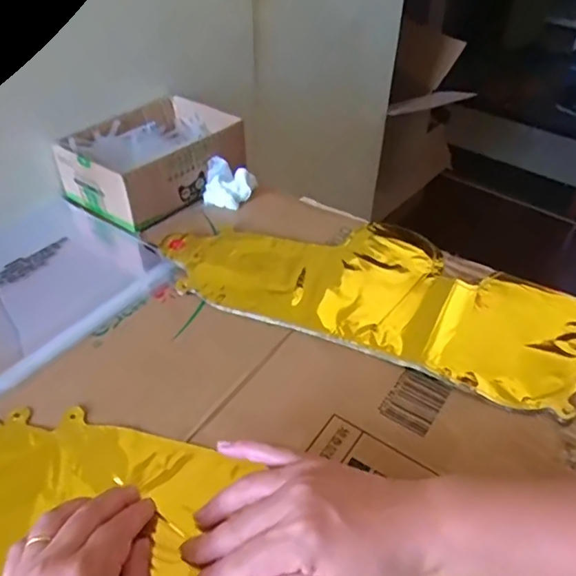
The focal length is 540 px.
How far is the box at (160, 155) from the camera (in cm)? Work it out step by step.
Edge pixels: (65, 195), (243, 123)
Actual size ≈ 22.6 cm
Size in pixels = sqrt((243 - 65)^2 + (195 - 123)^2) = 192 px
Depth = focal length * actual size / size in pixels = 540 * 22.6 / 192 = 63.6 cm
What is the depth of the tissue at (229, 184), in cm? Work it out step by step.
Edge pixels: (206, 173), (257, 185)
Actual size ≈ 6.0 cm
Size in pixels = sqrt((257 - 206)^2 + (185 - 173)^2) = 52 px
Depth = focal length * actual size / size in pixels = 540 * 6.0 / 52 = 62.3 cm
